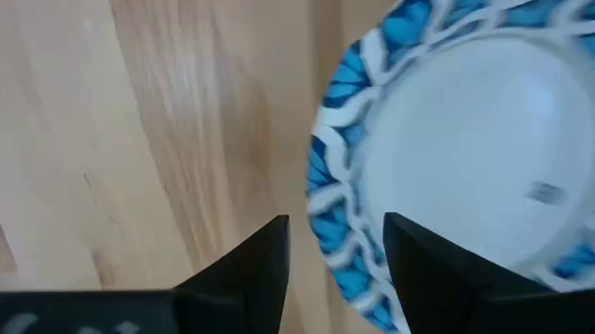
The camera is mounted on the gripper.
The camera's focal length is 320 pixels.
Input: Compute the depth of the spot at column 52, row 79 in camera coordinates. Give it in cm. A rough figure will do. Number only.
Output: 16
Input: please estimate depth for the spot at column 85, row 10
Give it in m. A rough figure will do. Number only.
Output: 0.15
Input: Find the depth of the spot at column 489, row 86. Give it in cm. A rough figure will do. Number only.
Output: 15
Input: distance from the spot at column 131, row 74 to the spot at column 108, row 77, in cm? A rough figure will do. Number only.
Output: 1
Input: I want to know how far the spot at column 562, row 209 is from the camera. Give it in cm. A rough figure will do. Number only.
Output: 16
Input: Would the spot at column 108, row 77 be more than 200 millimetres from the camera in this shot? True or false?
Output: false
